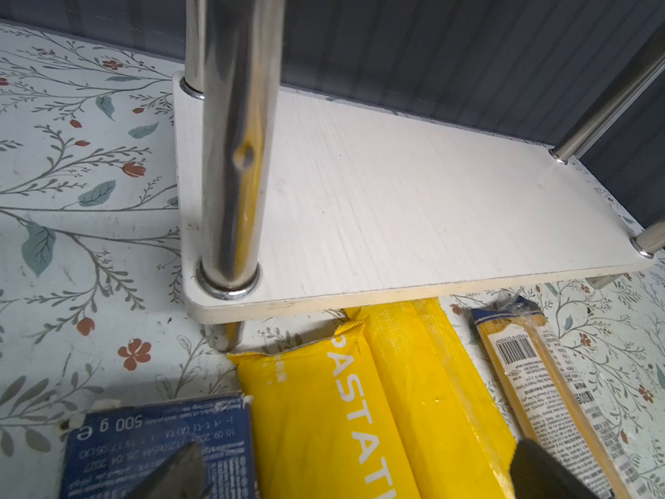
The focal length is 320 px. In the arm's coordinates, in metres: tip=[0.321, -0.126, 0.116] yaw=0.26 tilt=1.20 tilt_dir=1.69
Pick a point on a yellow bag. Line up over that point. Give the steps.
Yellow bag: at (340, 496)
Where the gripper would land: (302, 495)
Offset right in the image ≈ 0.018 m
Offset up in the image ≈ 0.000 m
Image right, in the arm's axes = (cos(yaw), sin(yaw)) = (cos(0.26), sin(0.26)) = (0.966, 0.257)
Image up, in the arm's axes = (-sin(yaw), cos(yaw)) = (-0.257, 0.966)
Move = offset right · image right + offset up · image up = 0.018 · (0.966, 0.257) + 0.000 · (-0.257, 0.966) = (0.017, 0.005) m
New position = tip + move = (0.321, -0.126) + (0.017, 0.005) = (0.338, -0.121) m
Distance to move = √(0.017² + 0.005²) = 0.018 m
Lined up before the move (within 0.02 m)? 0.018 < 0.02, so yes
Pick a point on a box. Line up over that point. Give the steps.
Box: at (125, 440)
Where the gripper would land: (302, 495)
Offset right in the image ≈ -0.079 m
Offset up in the image ≈ 0.014 m
Image right, in the arm's axes = (cos(yaw), sin(yaw)) = (cos(0.26), sin(0.26)) = (0.966, 0.257)
Image up, in the arm's axes = (-sin(yaw), cos(yaw)) = (-0.257, 0.966)
Move = offset right · image right + offset up · image up = -0.079 · (0.966, 0.257) + 0.014 · (-0.257, 0.966) = (-0.080, -0.007) m
New position = tip + move = (0.321, -0.126) + (-0.080, -0.007) = (0.241, -0.133) m
Distance to move = √((-0.080)² + (-0.007)²) = 0.080 m
Lined up before the move (within 0.02 m)? 0.080 ≥ 0.02, so no
